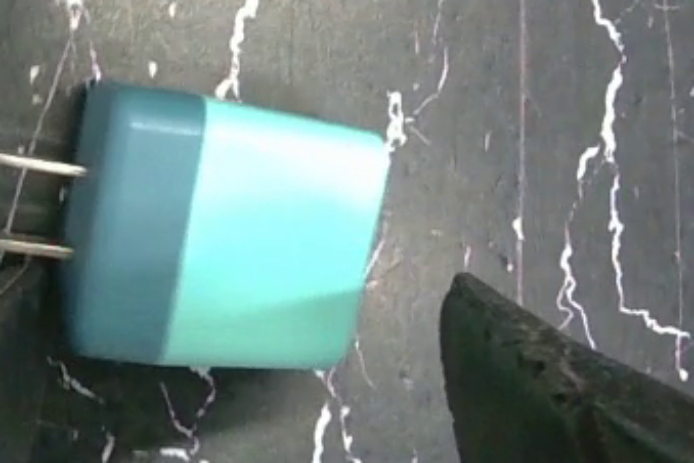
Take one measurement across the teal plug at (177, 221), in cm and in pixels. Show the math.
Actual size ≈ 4.1 cm
Edge pixels: (154, 363), (199, 97)
Size in pixels = sqrt((199 - 154)^2 + (363 - 97)^2) = 270 px
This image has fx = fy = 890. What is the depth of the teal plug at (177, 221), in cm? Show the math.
Depth = focal length * actual size / size in pixels = 890 * 4.1 / 270 = 13.5 cm
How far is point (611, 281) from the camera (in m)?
0.19
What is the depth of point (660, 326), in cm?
19.5
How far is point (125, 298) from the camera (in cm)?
13.0
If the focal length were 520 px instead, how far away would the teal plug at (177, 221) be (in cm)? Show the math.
Depth = focal length * actual size / size in pixels = 520 * 4.1 / 270 = 7.9 cm
